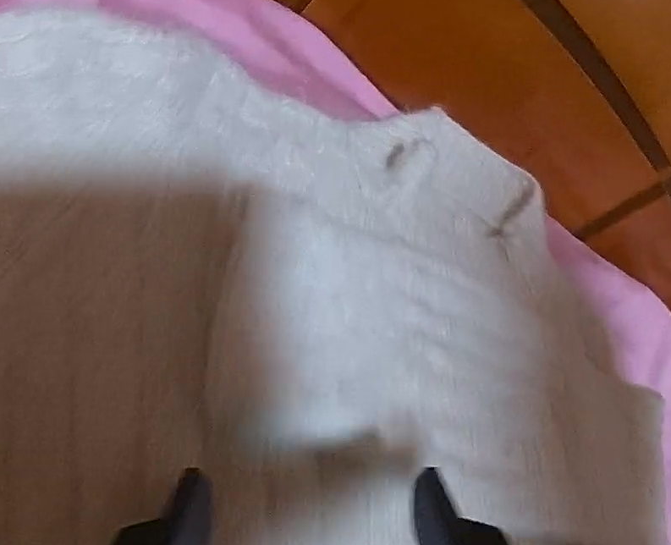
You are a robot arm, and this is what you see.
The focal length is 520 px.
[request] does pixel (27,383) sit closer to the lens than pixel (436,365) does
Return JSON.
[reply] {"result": true}
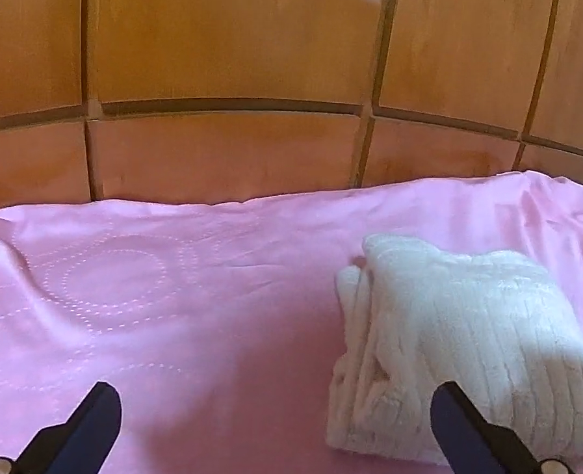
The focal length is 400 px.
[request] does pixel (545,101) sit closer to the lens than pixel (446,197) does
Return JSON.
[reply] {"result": false}
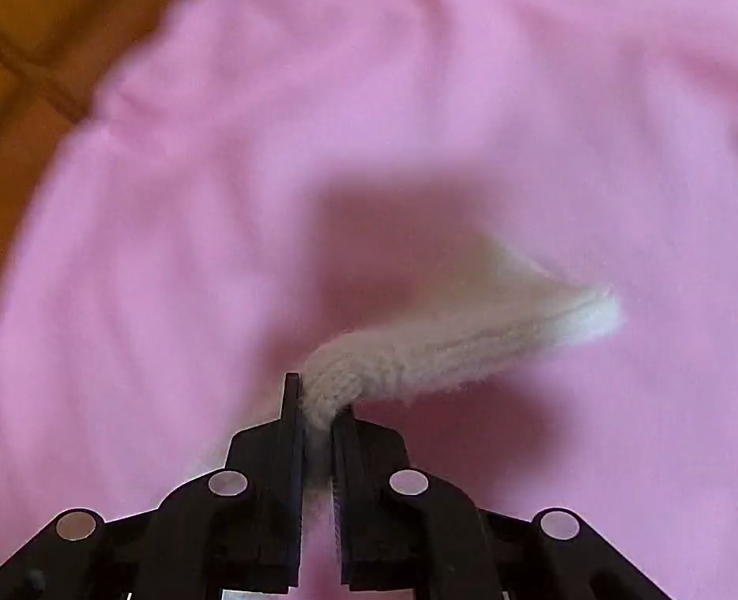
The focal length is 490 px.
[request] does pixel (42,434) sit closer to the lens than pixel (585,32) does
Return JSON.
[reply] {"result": false}
